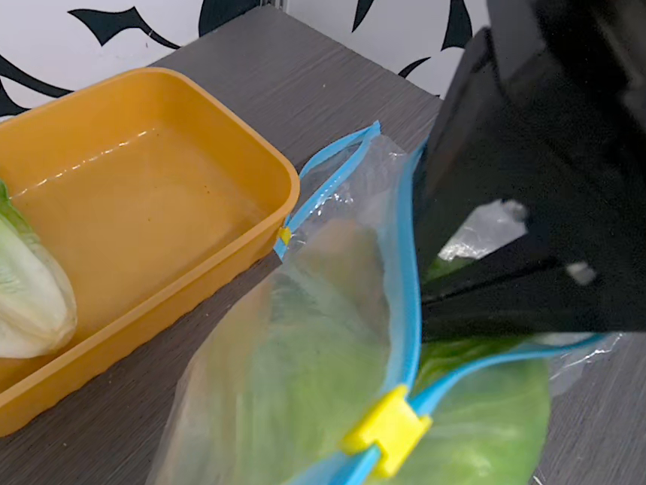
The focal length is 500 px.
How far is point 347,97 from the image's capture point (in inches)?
26.56

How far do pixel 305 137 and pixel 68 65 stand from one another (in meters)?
0.30

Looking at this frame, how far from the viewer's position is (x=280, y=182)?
1.548 ft

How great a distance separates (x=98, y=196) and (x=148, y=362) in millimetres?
185

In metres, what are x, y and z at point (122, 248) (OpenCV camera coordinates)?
(-0.191, 0.005, 0.455)

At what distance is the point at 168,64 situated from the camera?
664 mm

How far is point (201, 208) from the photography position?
0.51 m

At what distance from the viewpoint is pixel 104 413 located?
0.36 metres

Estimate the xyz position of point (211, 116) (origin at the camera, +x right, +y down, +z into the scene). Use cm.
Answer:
(-11.4, -11.6, 50.7)

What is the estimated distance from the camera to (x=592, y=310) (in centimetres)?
12.6

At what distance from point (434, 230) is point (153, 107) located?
0.49m

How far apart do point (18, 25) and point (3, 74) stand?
5.1cm

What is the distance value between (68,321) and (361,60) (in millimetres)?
530

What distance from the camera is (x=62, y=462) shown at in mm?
334

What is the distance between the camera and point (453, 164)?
0.11m

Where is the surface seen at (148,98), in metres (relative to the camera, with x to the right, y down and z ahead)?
(-0.189, -0.143, 0.532)

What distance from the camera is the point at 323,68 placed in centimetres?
70.7
